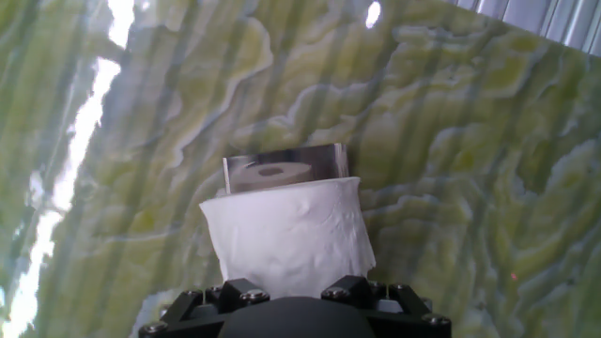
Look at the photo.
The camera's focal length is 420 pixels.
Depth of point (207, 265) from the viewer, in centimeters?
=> 35.8 centimeters
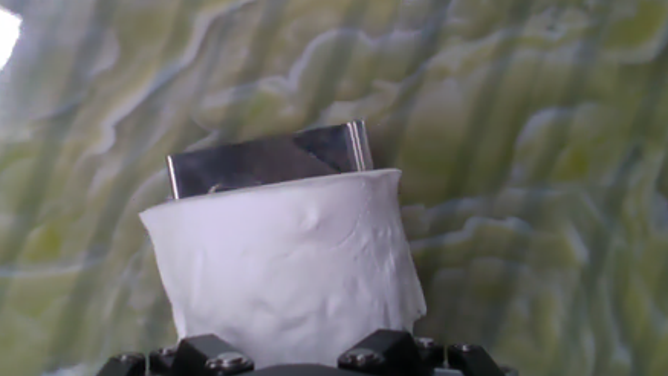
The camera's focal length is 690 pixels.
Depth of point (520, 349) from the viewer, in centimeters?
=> 36.3 centimeters
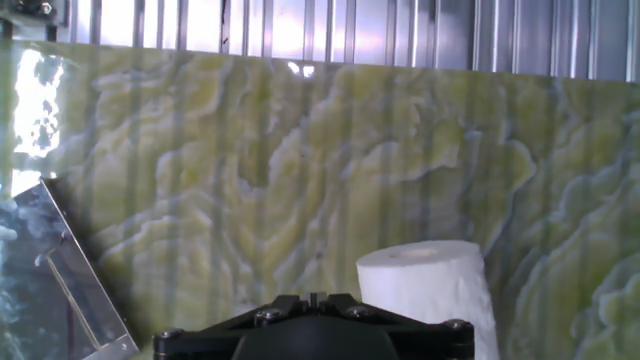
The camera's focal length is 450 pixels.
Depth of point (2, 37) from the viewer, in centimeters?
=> 41.6 centimeters
